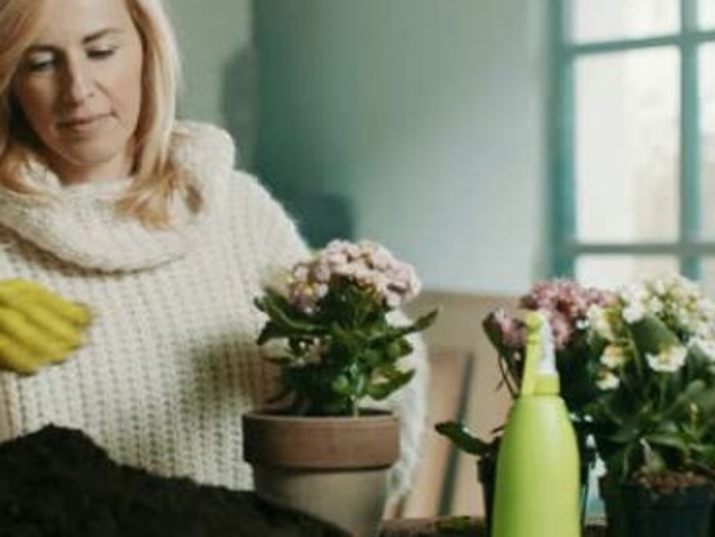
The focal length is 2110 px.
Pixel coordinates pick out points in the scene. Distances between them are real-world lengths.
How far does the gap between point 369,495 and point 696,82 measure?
8.67 ft

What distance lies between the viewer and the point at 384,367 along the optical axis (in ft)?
7.21

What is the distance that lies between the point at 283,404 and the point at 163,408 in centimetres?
16

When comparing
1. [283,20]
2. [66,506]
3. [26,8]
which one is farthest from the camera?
[283,20]

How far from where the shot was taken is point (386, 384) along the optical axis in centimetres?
221

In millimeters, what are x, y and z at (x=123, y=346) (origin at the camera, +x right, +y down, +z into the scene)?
(-293, 97, 2630)

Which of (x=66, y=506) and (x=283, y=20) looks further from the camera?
(x=283, y=20)

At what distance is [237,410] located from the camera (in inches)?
104

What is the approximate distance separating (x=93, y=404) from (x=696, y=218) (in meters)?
2.30

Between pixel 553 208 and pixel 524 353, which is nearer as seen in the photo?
pixel 524 353

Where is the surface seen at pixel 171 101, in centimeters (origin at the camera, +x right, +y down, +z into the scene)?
(-24, -21, 270)

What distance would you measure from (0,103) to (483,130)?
2.53 metres

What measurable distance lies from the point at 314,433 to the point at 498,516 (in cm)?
20

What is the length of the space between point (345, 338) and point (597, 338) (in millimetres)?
261

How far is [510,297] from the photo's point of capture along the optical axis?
480 cm

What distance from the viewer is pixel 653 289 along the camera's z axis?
86.9 inches

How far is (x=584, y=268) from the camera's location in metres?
4.89

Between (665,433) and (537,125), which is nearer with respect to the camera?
(665,433)

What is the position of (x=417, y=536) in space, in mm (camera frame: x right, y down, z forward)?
(66, 296, 2340)

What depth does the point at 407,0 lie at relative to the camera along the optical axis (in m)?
5.27

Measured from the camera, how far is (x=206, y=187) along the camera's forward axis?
2.72 meters

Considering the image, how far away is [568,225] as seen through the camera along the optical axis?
16.2 ft

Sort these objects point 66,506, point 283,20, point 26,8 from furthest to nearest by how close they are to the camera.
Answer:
point 283,20, point 26,8, point 66,506
